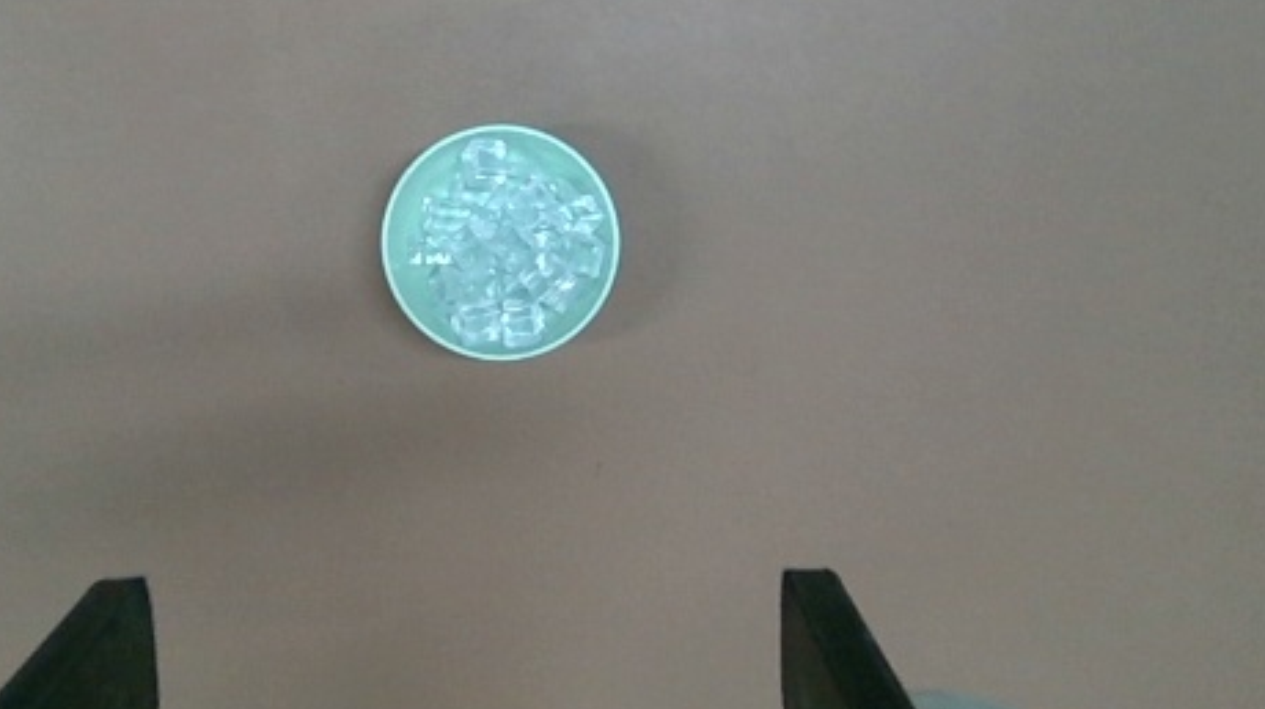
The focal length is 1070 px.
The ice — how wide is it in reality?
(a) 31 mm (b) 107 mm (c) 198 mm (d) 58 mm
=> b
